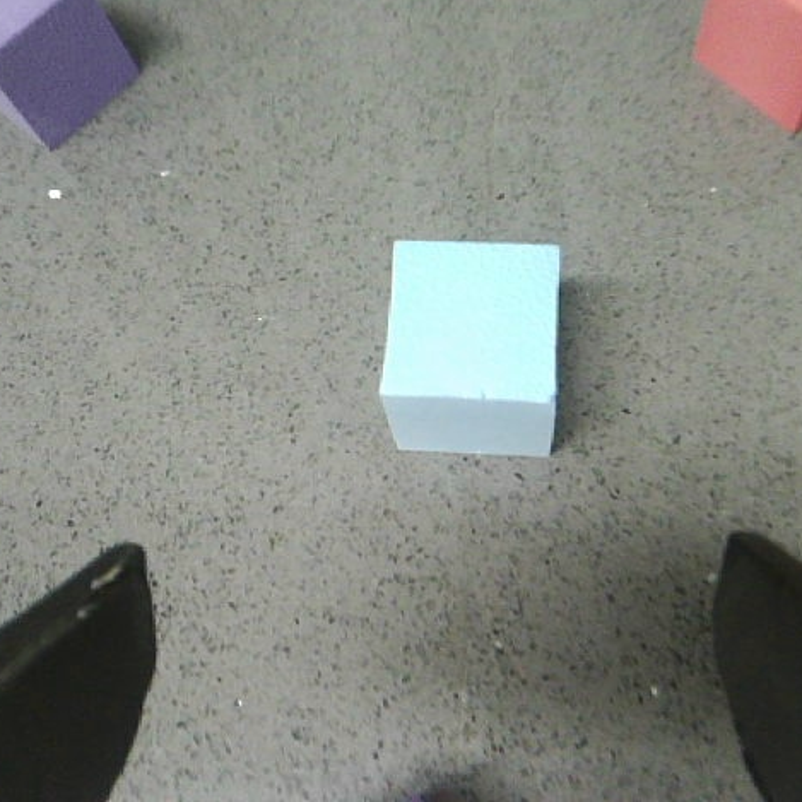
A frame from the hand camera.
[request] If the right half of the photo were blacked out, could you still see the pink cube seen at (790,45)? Return JSON.
[reply] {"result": "no"}
[request] Listing them right to left as the camera sees them, which should I name first, the pink cube seen at (790,45) or the purple cube seen at (35,45)? Return JSON.
[reply] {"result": "the pink cube"}
